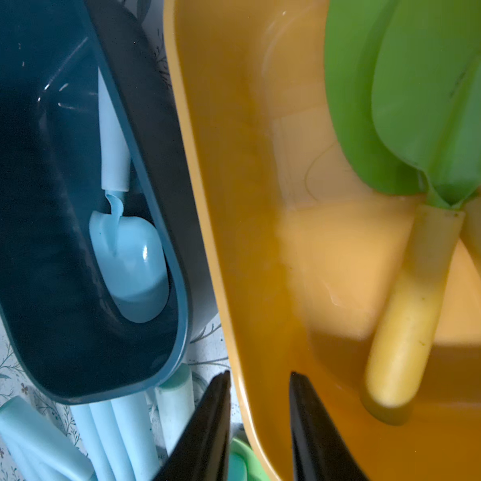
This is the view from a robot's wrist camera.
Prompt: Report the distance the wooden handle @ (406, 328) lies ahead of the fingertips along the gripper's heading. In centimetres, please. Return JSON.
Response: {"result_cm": 2.8}

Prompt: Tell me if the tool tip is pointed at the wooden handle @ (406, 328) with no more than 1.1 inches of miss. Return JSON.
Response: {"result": false}

